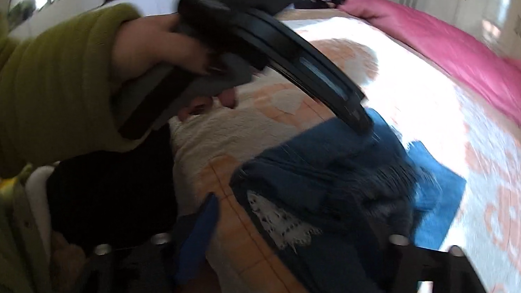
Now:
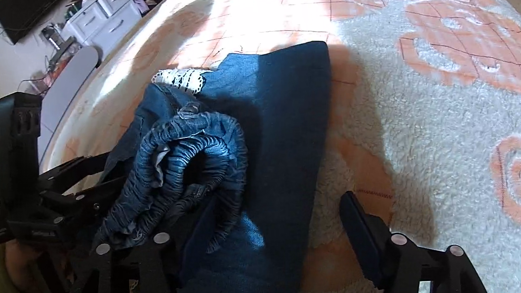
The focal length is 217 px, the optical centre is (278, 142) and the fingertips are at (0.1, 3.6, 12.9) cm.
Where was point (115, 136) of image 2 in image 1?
[295, 104]
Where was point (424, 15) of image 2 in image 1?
[503, 197]
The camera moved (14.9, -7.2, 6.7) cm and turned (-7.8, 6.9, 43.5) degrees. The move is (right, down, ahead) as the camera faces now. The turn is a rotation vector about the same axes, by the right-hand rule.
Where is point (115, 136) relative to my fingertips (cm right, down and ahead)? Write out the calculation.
Match in image 1: (295, 104)
Lens distortion: too large to triangulate
Depth by eye: about 23.2 cm
Right of the camera: about -22.0 cm
Down from the camera: about -0.8 cm
From the fingertips = (right, down, depth) - fingertips = (-22.0, -0.8, 23.2) - (0.1, 3.6, 12.9) = (-22.1, -4.4, 10.3) cm
Between the fingers? no
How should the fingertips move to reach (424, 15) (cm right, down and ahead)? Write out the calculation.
Match in image 1: (503, 197)
Lens distortion: too large to triangulate
Depth by eye: about 18.1 cm
Right of the camera: about 17.4 cm
Down from the camera: about -15.2 cm
From the fingertips = (right, down, depth) - fingertips = (17.4, -15.2, 18.1) - (0.1, 3.6, 12.9) = (17.3, -18.8, 5.2) cm
Between the fingers? no
